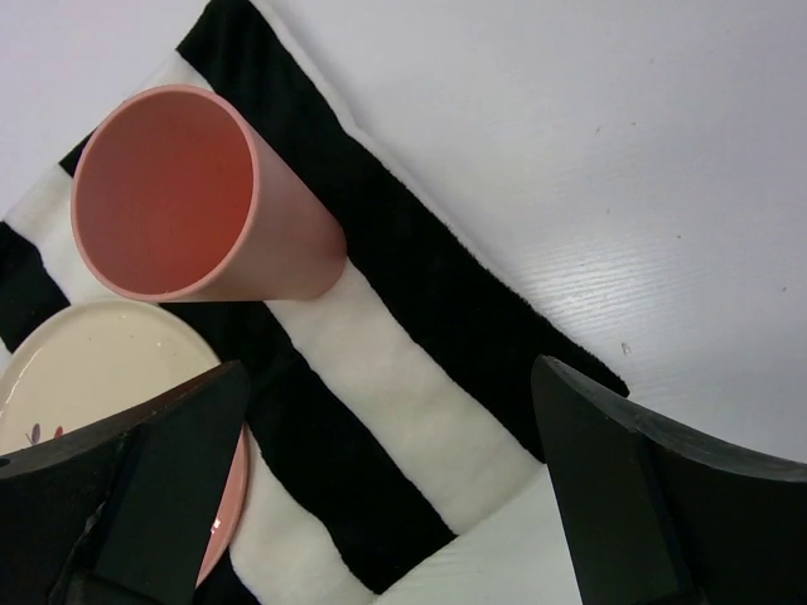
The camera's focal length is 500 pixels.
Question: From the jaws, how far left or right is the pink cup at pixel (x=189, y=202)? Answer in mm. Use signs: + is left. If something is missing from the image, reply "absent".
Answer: +103

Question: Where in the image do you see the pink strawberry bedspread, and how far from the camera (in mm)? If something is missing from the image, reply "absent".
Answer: absent

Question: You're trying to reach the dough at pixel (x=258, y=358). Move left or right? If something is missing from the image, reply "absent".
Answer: absent

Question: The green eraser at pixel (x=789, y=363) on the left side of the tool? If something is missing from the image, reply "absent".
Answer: absent

